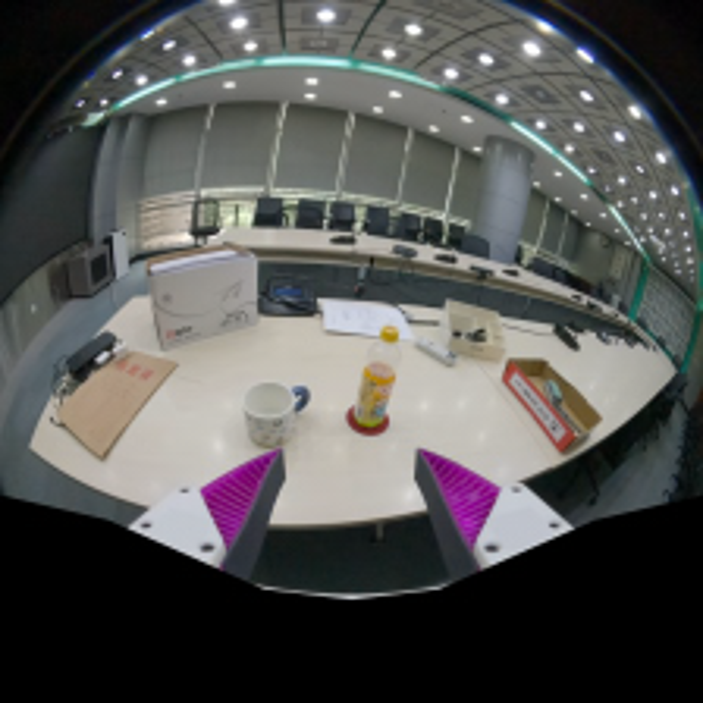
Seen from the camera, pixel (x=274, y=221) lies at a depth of 4.09 m.
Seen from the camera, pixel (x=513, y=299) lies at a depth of 3.50 m.
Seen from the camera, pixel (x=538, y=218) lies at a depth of 5.87 m.
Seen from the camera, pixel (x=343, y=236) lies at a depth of 2.12 m.
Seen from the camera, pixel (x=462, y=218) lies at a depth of 5.88 m.
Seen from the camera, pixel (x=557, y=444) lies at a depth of 0.52 m.
